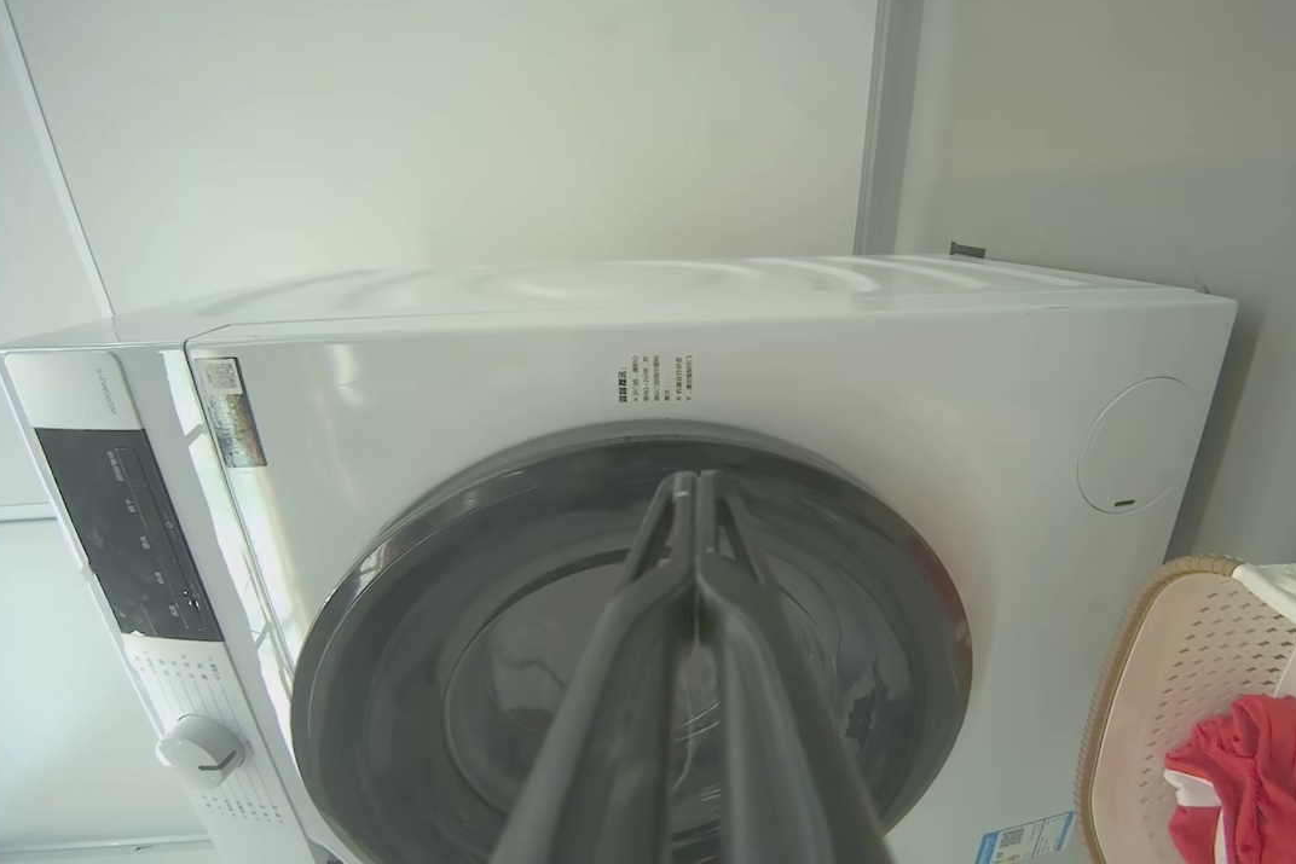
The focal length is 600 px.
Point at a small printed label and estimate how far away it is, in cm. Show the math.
Location: (653, 378)
Edges: (615, 378), (693, 378)
Size in pixels = 693 - 615 = 78 px
True size ≈ 4.9 cm
Depth = focal length * true size / size in pixels = 600 * 4.9 / 78 = 37.7 cm
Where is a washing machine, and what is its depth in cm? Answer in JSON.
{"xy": [358, 454], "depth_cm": 36.8}
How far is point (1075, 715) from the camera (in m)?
0.55
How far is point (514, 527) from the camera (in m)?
0.38
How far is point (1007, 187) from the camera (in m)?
0.72
